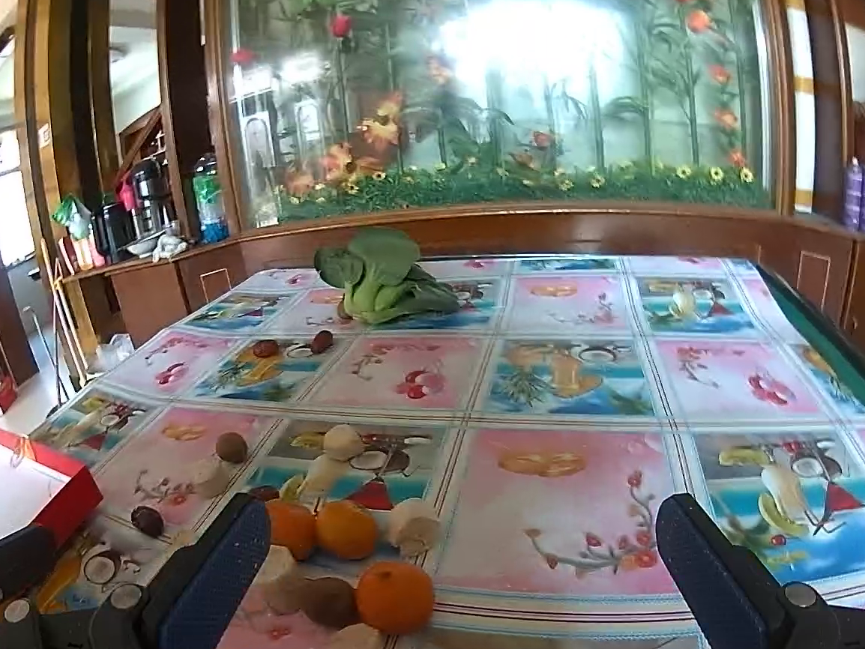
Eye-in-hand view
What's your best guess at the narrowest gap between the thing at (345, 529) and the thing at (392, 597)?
approximately 3.0 cm
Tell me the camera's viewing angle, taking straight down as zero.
approximately 68°
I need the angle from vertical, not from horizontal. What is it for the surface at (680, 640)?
approximately 90°
